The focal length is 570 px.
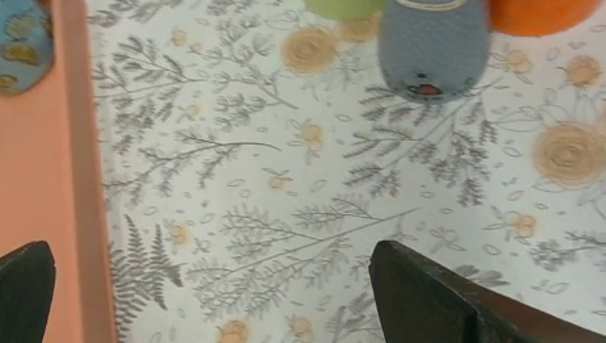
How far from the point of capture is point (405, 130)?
1.277ft

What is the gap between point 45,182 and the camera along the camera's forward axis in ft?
1.351

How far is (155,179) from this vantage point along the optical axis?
0.412 m

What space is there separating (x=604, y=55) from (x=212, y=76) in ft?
0.845

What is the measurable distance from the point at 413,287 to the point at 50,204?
35.1 centimetres

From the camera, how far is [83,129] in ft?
1.368

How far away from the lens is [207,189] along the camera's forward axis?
40.2 cm

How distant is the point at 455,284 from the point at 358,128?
0.942ft

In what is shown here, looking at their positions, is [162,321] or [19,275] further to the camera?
[162,321]

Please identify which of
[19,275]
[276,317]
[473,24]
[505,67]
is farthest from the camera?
[505,67]

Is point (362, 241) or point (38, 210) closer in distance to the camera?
point (362, 241)

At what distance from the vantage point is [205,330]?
0.369 meters

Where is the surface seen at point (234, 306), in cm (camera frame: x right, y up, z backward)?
(-4.6, -8.9, -37.1)

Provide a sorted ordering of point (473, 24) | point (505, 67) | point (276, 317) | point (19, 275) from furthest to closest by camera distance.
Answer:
point (505, 67)
point (276, 317)
point (473, 24)
point (19, 275)

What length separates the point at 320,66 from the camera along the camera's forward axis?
1.367 ft

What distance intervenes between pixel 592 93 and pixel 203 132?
0.252m

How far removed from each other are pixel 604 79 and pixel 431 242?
144 millimetres

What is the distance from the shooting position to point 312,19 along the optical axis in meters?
0.431

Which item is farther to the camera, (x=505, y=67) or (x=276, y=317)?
(x=505, y=67)

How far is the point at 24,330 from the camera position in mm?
119

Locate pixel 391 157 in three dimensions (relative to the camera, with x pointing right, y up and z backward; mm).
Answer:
(55, 9, -385)

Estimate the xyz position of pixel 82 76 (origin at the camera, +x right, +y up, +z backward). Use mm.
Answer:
(-178, 76, -438)

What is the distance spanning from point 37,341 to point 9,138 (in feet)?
1.166
